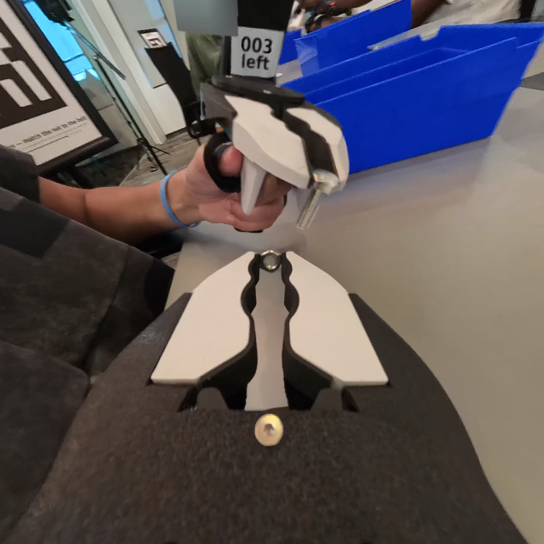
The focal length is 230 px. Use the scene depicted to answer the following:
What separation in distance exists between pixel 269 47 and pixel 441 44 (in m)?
0.385

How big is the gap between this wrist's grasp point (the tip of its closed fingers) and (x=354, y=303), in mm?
67

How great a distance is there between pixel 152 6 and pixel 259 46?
17.405 feet

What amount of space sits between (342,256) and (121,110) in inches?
185.56

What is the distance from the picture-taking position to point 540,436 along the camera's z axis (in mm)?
116

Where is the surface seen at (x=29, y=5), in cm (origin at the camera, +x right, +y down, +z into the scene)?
(-301.0, -330.2, 282.8)

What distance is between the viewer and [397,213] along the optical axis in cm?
25.6

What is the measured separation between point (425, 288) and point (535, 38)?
30.3cm

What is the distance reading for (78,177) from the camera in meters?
0.525

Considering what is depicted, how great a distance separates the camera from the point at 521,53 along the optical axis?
0.769 feet

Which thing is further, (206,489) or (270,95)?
(270,95)

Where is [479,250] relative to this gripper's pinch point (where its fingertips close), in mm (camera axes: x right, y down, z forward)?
(180, -9, 54)

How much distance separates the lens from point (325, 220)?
28.4 cm

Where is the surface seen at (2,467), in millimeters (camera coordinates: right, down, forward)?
(-161, 117, 136)

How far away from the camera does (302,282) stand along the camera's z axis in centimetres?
10.1

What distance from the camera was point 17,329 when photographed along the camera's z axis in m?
0.177

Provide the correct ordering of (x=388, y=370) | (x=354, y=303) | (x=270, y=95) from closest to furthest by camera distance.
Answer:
(x=388, y=370) → (x=354, y=303) → (x=270, y=95)

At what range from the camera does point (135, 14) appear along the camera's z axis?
3443 mm

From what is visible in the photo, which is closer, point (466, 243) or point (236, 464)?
point (236, 464)

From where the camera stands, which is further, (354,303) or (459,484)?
(354,303)

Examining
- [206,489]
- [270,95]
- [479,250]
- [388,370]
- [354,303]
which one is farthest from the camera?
[479,250]

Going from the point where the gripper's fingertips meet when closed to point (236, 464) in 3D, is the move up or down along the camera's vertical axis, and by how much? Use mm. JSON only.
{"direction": "down", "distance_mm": 47}

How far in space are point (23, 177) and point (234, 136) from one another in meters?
0.292

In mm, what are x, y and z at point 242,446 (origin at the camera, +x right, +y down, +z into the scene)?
(-6, 36, 47)

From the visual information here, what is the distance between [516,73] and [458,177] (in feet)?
0.382

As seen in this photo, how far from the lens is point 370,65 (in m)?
0.391

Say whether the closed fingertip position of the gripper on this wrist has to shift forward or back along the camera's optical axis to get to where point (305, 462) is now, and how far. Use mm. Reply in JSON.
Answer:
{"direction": "back", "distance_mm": 99}
